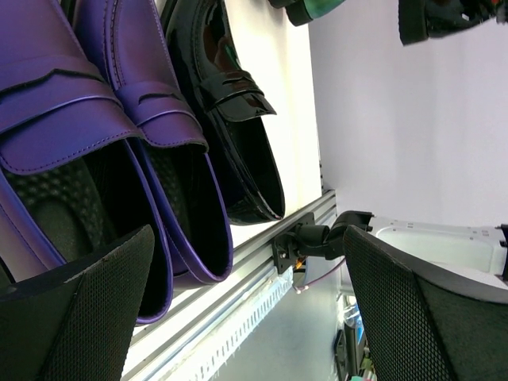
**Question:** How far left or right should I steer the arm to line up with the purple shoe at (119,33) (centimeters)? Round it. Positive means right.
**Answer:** -10

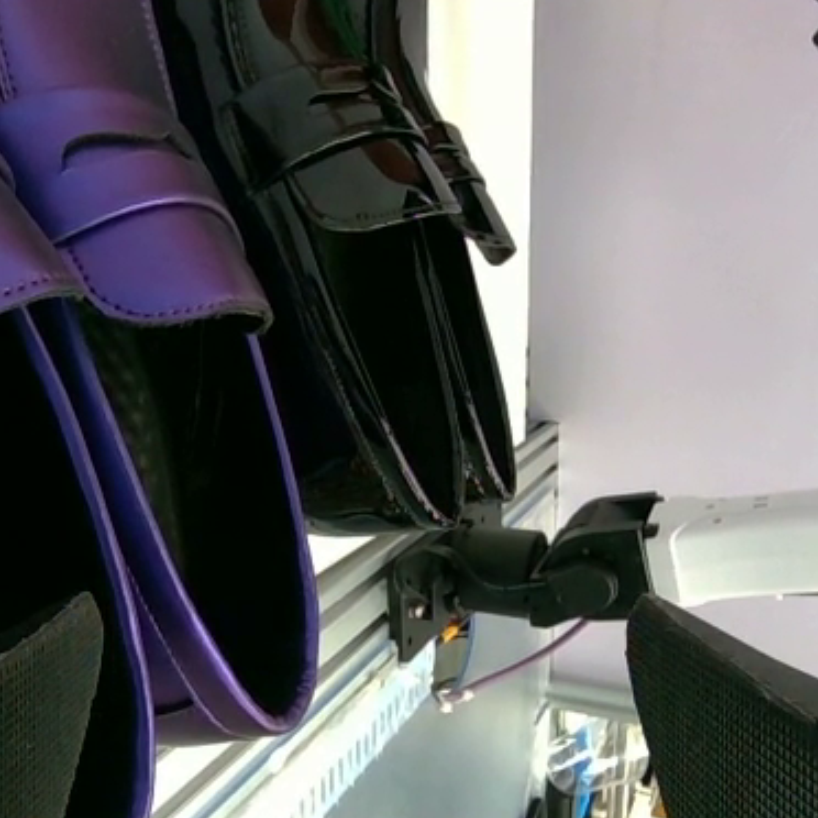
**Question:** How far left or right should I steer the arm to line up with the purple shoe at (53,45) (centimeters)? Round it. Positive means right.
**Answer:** -7

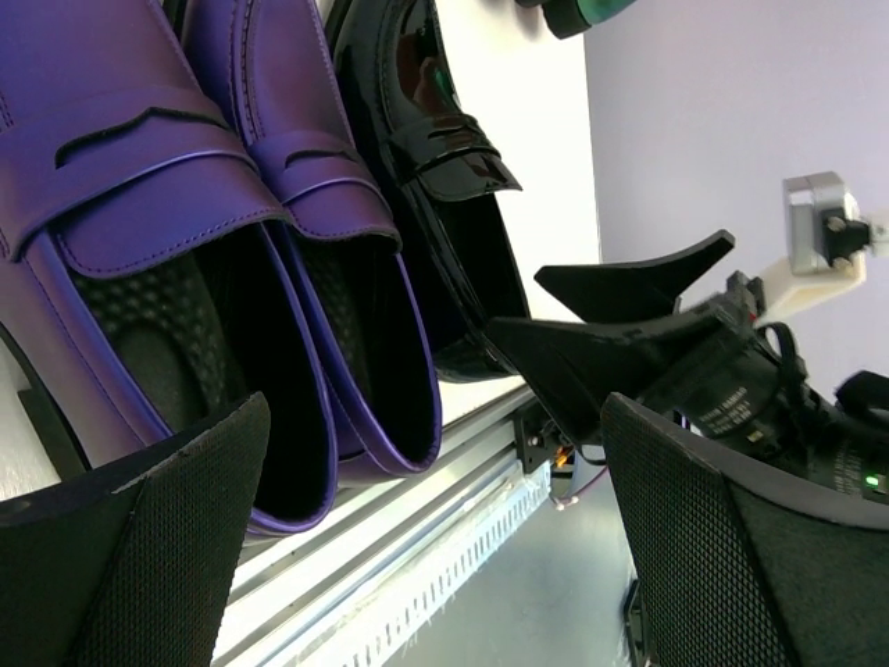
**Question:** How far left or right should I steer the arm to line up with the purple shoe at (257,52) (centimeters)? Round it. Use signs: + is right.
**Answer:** -8

